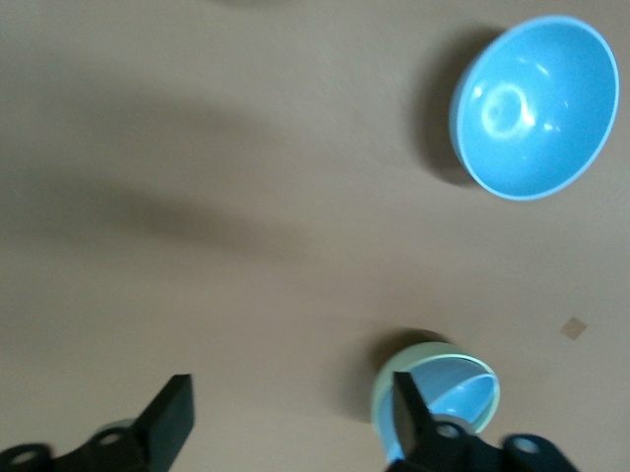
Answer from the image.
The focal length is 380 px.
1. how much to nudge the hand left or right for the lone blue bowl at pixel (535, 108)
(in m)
0.201 m to the right
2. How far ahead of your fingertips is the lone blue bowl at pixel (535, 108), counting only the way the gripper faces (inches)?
roughly 7.2 in
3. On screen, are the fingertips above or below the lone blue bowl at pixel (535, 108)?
below
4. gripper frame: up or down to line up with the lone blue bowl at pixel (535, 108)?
up
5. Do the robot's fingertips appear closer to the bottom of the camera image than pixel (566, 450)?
no
